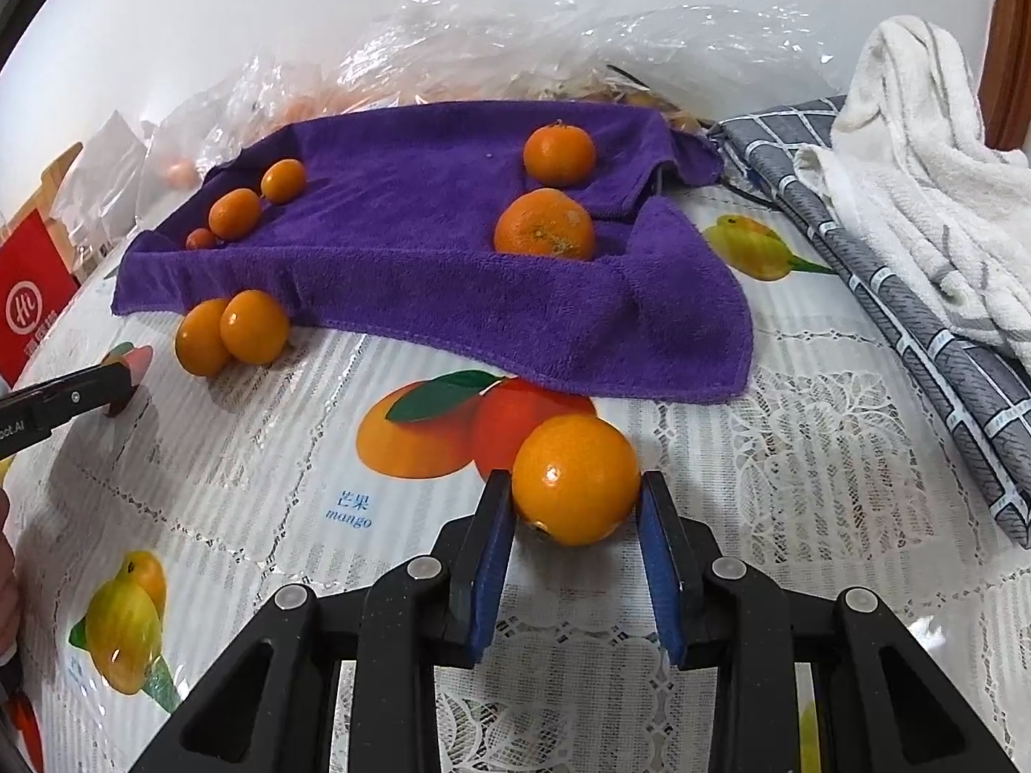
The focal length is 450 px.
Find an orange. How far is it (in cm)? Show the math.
Pixel: (577, 473)
Edges: (524, 442), (629, 513)
Span in pixels = √((629 − 524)² + (513 − 442)²) = 127 px
Real span ≈ 3.1 cm
Depth = focal length × real span / span in pixels = 450 × 3.1 / 127 = 11.0 cm
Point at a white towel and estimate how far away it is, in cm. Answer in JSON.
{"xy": [900, 204], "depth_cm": 16.8}
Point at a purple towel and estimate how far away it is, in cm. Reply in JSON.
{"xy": [379, 171], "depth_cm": 27.9}
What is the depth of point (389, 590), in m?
0.068
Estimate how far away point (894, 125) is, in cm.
17.6
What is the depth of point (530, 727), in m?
0.086
